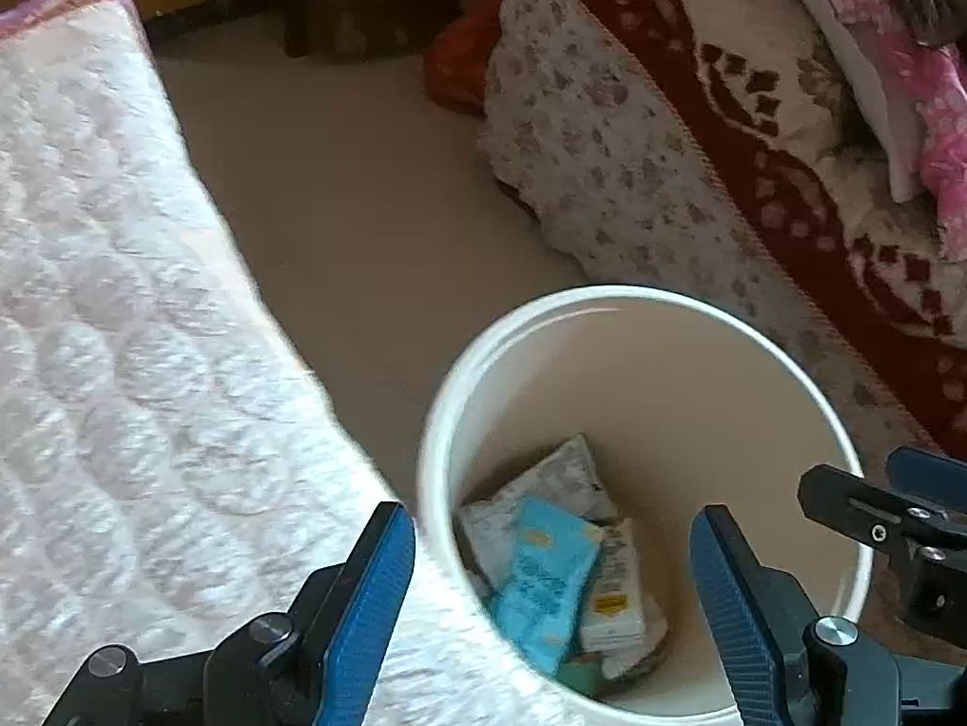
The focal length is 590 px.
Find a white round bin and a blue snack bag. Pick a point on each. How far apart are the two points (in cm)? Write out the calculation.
White round bin: at (693, 410), depth ~ 42.0 cm
Blue snack bag: at (556, 552), depth ~ 42.0 cm
Difference across the image ~ 14.5 cm
Depth difference = 42.0 - 42.0 = 0.0 cm
Straight-line distance = sqrt(difference across the image**2 + depth difference**2) = sqrt(14.5**2 + 0.0**2) = 14.5 cm
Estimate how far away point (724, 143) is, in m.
0.53
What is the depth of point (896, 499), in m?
0.15
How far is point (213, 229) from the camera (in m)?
0.22
